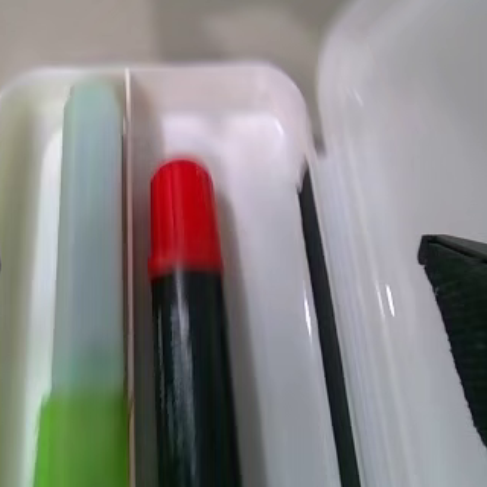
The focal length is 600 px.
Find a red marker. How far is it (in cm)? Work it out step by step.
Location: (184, 344)
Opposite edges: (154, 369), (228, 364)
Size in pixels = sqrt((228 - 154)^2 + (369 - 364)^2) = 74 px
Actual size ≈ 1.9 cm
Distance from the camera = focal length * actual size / size in pixels = 600 * 1.9 / 74 = 15.4 cm
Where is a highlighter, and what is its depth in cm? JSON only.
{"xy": [89, 375], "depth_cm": 14.8}
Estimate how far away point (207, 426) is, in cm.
14.1
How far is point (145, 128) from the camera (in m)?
0.198
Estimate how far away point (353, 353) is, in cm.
16.3
